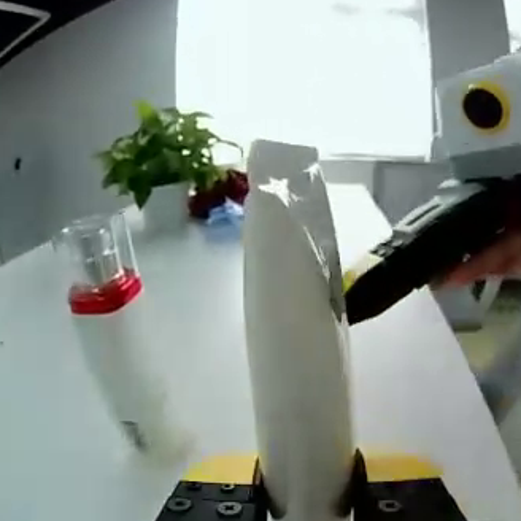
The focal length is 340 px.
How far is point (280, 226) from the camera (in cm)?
7.2
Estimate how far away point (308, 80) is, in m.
1.826
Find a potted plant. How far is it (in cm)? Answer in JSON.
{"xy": [154, 162], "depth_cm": 71.5}
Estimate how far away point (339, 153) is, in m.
2.034
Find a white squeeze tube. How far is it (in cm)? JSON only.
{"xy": [294, 324], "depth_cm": 7.5}
